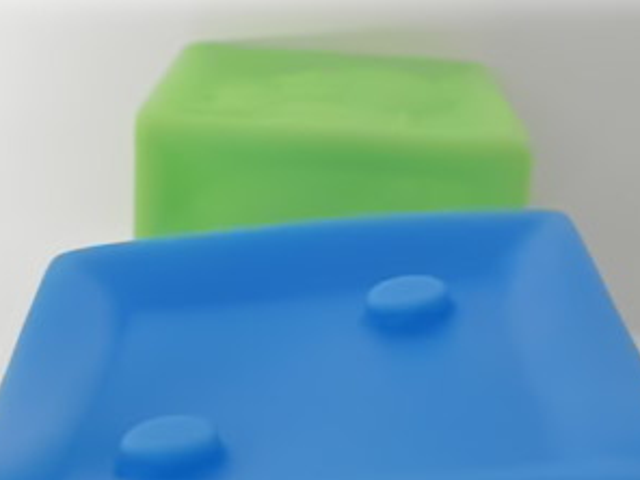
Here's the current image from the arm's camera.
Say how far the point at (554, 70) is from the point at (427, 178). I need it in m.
0.057 m
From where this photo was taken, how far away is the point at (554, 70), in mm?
189 mm
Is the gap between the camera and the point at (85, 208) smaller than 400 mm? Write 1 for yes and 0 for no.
1
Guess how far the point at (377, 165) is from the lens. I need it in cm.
14.3 cm
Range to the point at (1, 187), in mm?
198 mm
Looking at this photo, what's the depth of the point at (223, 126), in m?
0.145 m
